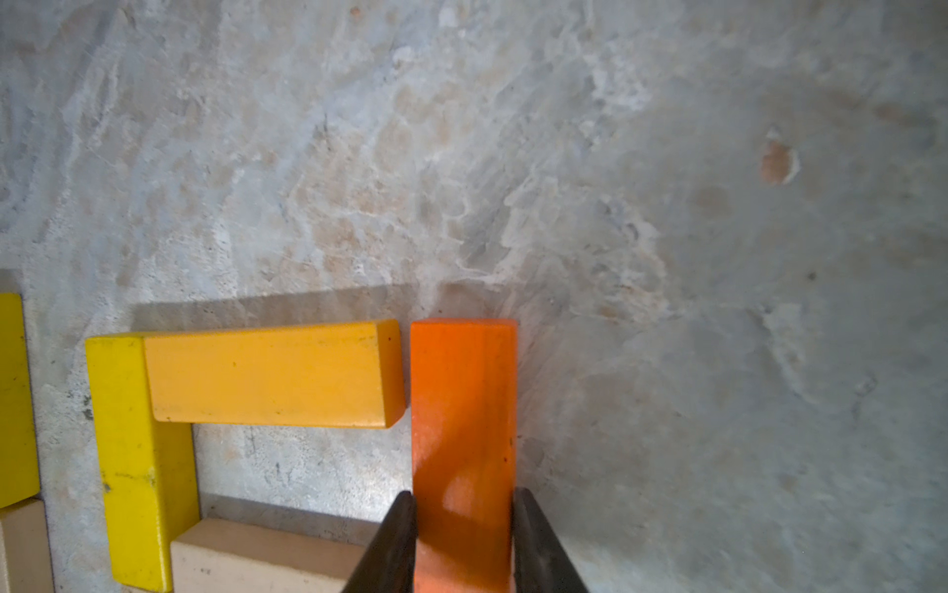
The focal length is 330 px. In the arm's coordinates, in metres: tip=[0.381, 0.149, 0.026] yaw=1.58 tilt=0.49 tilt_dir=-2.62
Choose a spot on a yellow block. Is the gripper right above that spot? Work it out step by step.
Yellow block: pixel (146, 449)
Where the gripper would land: (461, 504)
Gap right in the picture ≈ -0.119 m
Gap up in the picture ≈ 0.002 m
Picture right, in the arm's axes = (cos(yaw), sin(yaw)) = (cos(1.58), sin(1.58)) = (-0.009, 1.000)
Picture up, in the arm's axes = (-sin(yaw), cos(yaw)) = (-1.000, -0.009)
Move = gap right · picture right + gap up · picture up = -0.119 · (-0.009, 1.000) + 0.002 · (-1.000, -0.009) = (-0.001, -0.119) m
New position = tip + move = (0.381, 0.149) + (-0.001, -0.119) = (0.380, 0.030) m
Distance to move = √((-0.001)² + (-0.119)²) = 0.119 m
Lined up (within 0.02 m)? 0.119 ≥ 0.02, so no
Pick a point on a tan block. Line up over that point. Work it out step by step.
Tan block: pixel (228, 557)
Where the gripper would land: (461, 504)
Gap right in the picture ≈ -0.084 m
Gap up in the picture ≈ -0.030 m
Picture right, in the arm's axes = (cos(yaw), sin(yaw)) = (cos(1.58), sin(1.58)) = (-0.009, 1.000)
Picture up, in the arm's axes = (-sin(yaw), cos(yaw)) = (-1.000, -0.009)
Move = gap right · picture right + gap up · picture up = -0.084 · (-0.009, 1.000) + (-0.030) · (-1.000, -0.009) = (0.031, -0.084) m
New position = tip + move = (0.381, 0.149) + (0.031, -0.084) = (0.412, 0.065) m
Distance to move = √(0.031² + (-0.084)²) = 0.090 m
Already lined up (within 0.02 m)? 0.090 ≥ 0.02, so no
